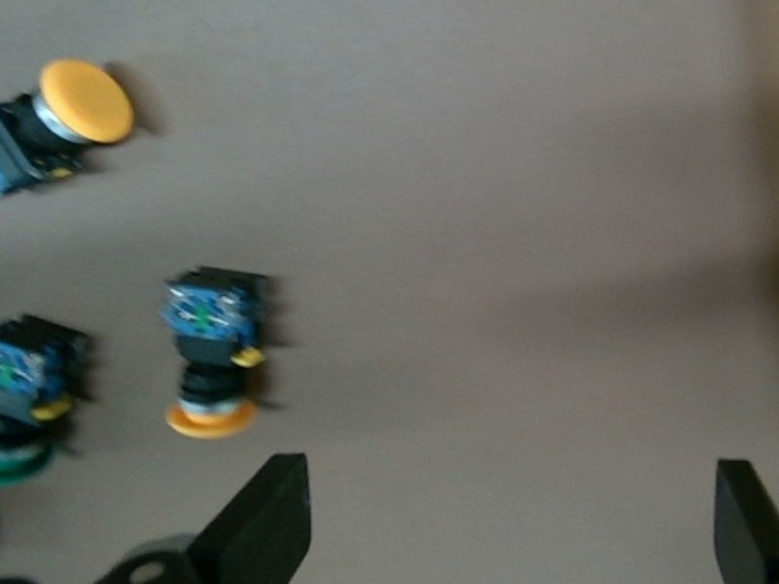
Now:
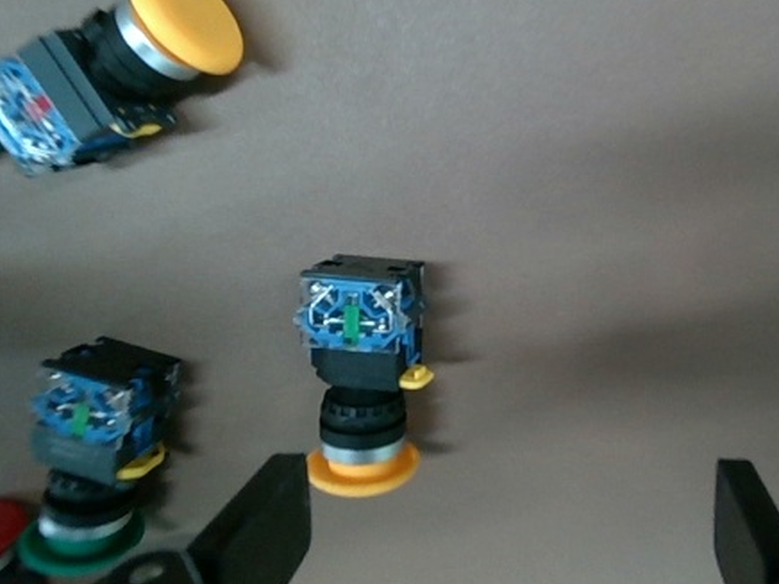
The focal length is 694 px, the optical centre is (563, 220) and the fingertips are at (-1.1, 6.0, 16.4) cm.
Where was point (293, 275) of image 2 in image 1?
[165, 281]
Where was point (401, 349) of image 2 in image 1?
[239, 338]
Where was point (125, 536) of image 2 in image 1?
[40, 459]
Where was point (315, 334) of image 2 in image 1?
[176, 325]
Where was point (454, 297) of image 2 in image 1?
[285, 301]
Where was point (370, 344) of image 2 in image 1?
[215, 334]
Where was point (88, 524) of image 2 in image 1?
[9, 449]
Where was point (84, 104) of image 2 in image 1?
[11, 157]
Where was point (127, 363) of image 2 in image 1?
[43, 336]
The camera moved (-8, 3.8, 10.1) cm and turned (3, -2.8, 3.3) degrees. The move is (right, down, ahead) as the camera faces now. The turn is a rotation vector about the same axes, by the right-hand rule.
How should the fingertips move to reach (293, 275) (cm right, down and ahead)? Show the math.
Match in image 1: (165, 281)
Lens distortion: small
Corrected for the turn = (165, 281) rotated by (-3, 2.8, -3.3) degrees = (211, 337)
Parallax in x = 211 - 293 = -82 px
Pixels from centre = 211 - 563 = -352 px
Depth = (focal length · move right - pixels from centre · move ahead) / parallax = (694 · (-8) - (-352) · 10.1) / (-82) = (-5552 - (-3555.2)) / (-82) = -1996.8 / (-82) = 24.4 cm
Right of the camera = (x - centre x) · depth / focal length = (293 - 563) · 24.4 / 694 = -9.5 cm
Down from the camera = (y - centre y) · depth / focal length = (275 - 220) · 24.4 / 694 = 1.9 cm
From the fingertips = (right, down, depth) - fingertips = (-9.5, 1.9, 24.4) - (-1.1, 6.0, 16.4) = (-8.4, -4.1, 8.0) cm
Between the fingers? no
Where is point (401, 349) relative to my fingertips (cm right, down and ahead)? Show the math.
Match in image 1: (239, 338)
Lens distortion: small
Corrected for the turn = (239, 338) rotated by (-3, 2.8, -3.3) degrees = (284, 390)
Parallax in x = 284 - 401 = -117 px
Pixels from centre = 284 - 563 = -279 px
Depth = (focal length · move right - pixels from centre · move ahead) / parallax = (694 · (-8) - (-279) · 10.1) / (-117) = (-5552 - (-2817.9)) / (-117) = -2734.1 / (-117) = 23.4 cm
Right of the camera = (x - centre x) · depth / focal length = (401 - 563) · 23.4 / 694 = -5.5 cm
Down from the camera = (y - centre y) · depth / focal length = (349 - 220) · 23.4 / 694 = 4.3 cm
From the fingertips = (right, down, depth) - fingertips = (-5.5, 4.3, 23.4) - (-1.1, 6.0, 16.4) = (-4.4, -1.7, 7.0) cm
Between the fingers? no
